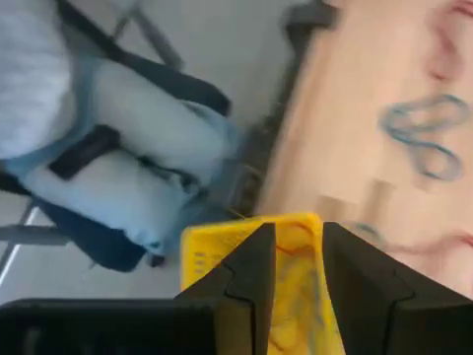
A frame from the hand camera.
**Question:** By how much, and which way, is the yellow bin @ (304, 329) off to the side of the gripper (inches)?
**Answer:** 0.7 inches right

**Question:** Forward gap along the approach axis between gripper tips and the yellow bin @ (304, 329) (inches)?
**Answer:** 4.2 inches

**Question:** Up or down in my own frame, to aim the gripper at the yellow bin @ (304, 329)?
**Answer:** down

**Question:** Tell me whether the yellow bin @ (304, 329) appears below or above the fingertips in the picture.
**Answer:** below

